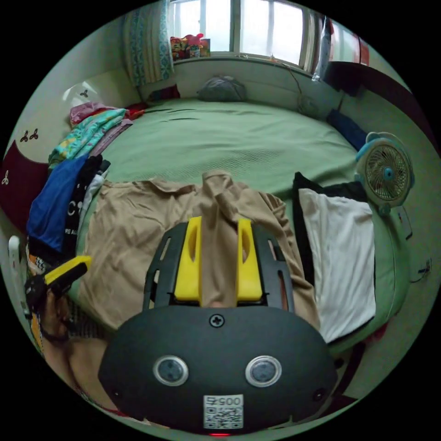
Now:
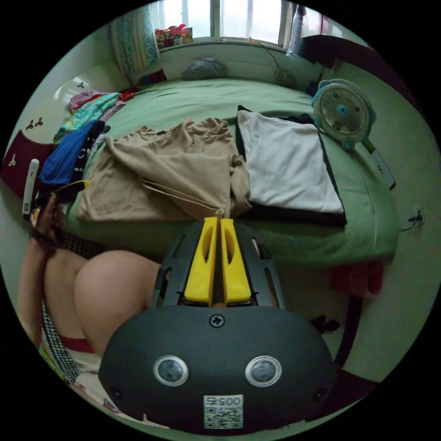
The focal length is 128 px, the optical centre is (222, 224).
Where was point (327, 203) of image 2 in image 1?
[366, 313]
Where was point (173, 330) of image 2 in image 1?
on the gripper
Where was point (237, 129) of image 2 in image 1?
[298, 218]
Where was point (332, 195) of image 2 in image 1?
[371, 300]
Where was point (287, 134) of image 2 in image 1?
[351, 231]
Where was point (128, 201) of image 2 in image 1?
hidden
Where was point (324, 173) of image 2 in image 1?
[371, 278]
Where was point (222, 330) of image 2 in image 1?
on the gripper
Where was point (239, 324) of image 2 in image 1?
on the gripper
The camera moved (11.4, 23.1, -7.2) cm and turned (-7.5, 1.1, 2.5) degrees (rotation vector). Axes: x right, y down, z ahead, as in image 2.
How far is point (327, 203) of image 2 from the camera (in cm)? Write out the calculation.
In image 1: (366, 313)
Lens distortion: too large to triangulate
Depth ≈ 23.6 cm
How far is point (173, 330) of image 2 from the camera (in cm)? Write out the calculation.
In image 1: it moves with the camera, so can't triangulate
Depth ≈ 4.0 cm
